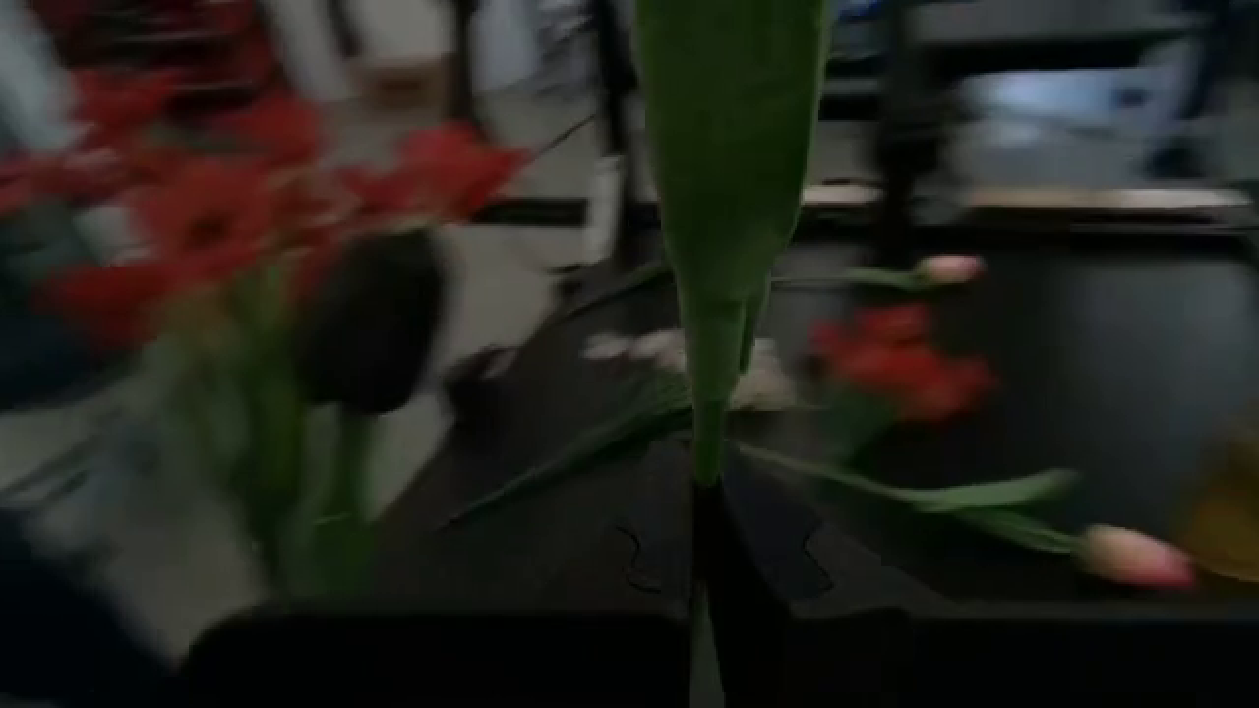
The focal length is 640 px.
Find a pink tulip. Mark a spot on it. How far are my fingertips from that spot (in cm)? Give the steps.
Where the fingertips would meet: at (697, 466), depth ≈ 10.9 cm
Pink tulip: at (1126, 557), depth ≈ 37.5 cm
Forward = object depth - fingertip depth = 37.5 - 10.9 = 26.6 cm
Right of the fingertips ≈ 28.1 cm
Down from the fingertips ≈ 10.0 cm
Distance = sqrt(forward^2 + right^2 + down^2) = sqrt(26.6^2 + 28.1^2 + 10.0^2) = 40.0 cm
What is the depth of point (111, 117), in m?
0.179
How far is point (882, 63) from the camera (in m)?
0.758
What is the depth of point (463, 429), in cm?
58.6
